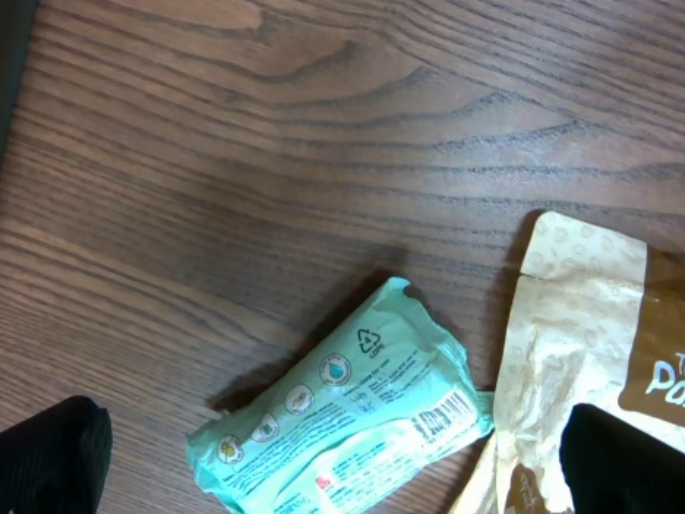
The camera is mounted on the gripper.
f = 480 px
Give the depth of pixel (682, 73) relative to the camera. Report lengths in metres. Round it.
Answer:
Approx. 0.18 meters.
Based on this photo, what's the distance between pixel (207, 454) and pixel (429, 352) in metres? Round it.
Answer:
Approx. 0.10 meters.
Which sits further from the lens, pixel (57, 451) or pixel (207, 454)?
Answer:
Pixel (207, 454).
What is the distance between the camera and pixel (195, 438) in metres? Round it.
Answer:
Approx. 0.20 meters.
I'd like the distance from the camera to pixel (429, 352). Report lengths in metres. Round it.
Answer:
Approx. 0.19 meters.
Depth of pixel (472, 40) from the viewer in metres? Round it.
Answer:
Approx. 0.19 meters.
Please tell me the depth of pixel (255, 51) as seen from the camera. Report lengths in metres. Round it.
Answer:
Approx. 0.19 meters.
